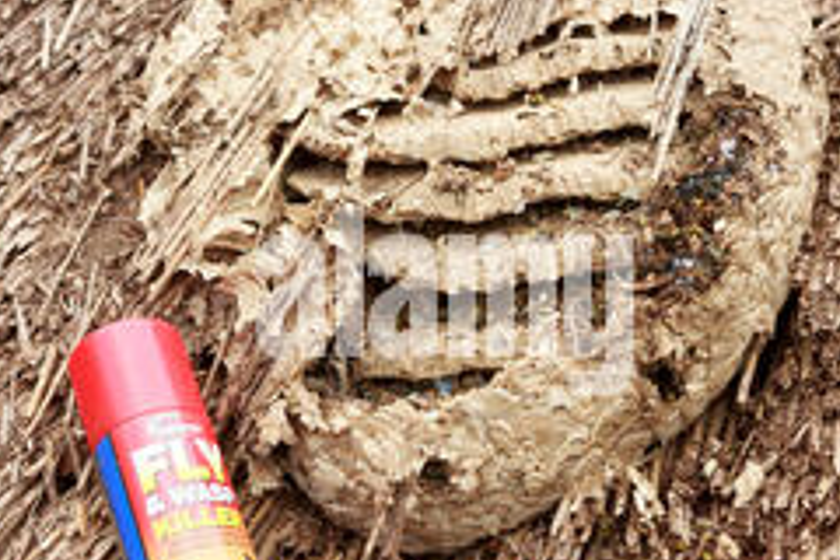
Operator: Can you estimate how wide the red plastic cap actually is?
Options: 3 cm | 5 cm
Robot: 5 cm
